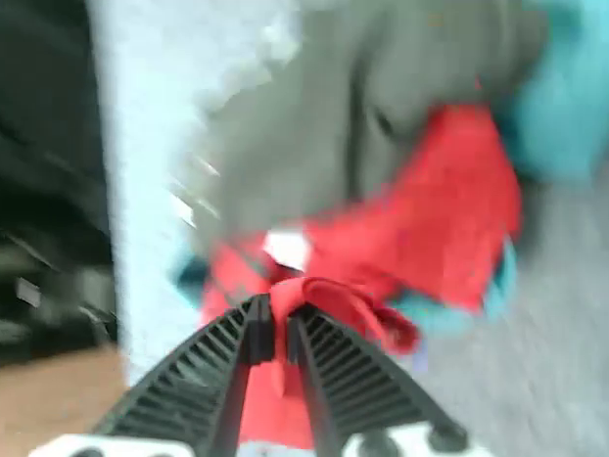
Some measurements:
Is it more than 0.34m from the camera to the red shirt at (430, 230)?
A) No
B) Yes
A)

Is it more than 0.1m from the camera to the grey shirt at (361, 122)?
A) Yes
B) No
A)

Is it more than 0.053m from the camera to the spot at pixel (318, 384)?
A) Yes
B) No
A)

